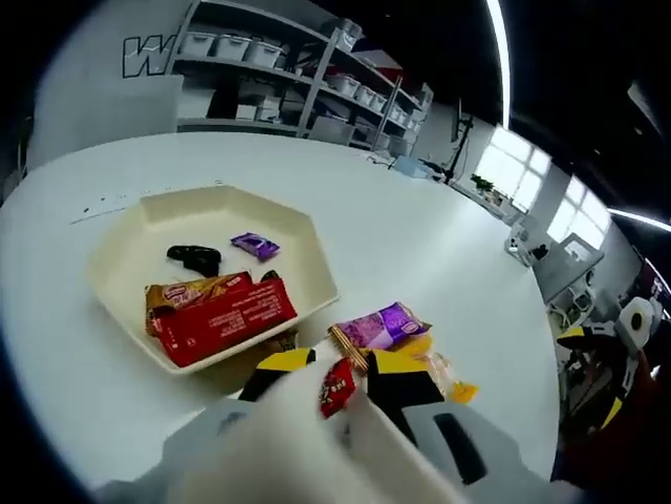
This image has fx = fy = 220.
- Checking: how far is the small purple candy at (x=255, y=246) from my camera right now (m)?
= 0.189
- If you stretched a string from the white round table at (x=419, y=231) straight to the small purple candy at (x=255, y=246), how long would it be (m)?
= 0.315
- i need the depth for the white round table at (x=419, y=231)
Answer in m.
= 0.403
- Which is nearer to us in this shot, point (x=426, y=188) or the purple packet at (x=380, y=327)?
= purple packet at (x=380, y=327)
- Judging by depth only, is the small red packet at (x=338, y=384) nearer to the viewer than point (x=417, y=103)? Reply YES or NO.
= YES.
